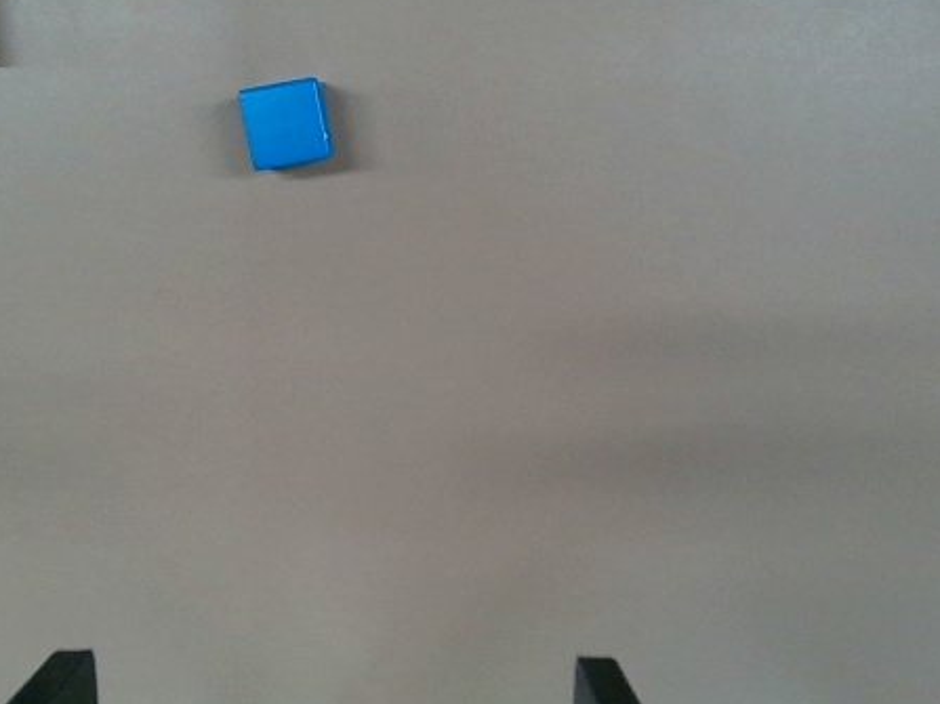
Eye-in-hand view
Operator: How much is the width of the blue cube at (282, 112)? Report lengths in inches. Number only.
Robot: 1.9
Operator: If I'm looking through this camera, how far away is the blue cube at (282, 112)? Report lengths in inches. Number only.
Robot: 19.8
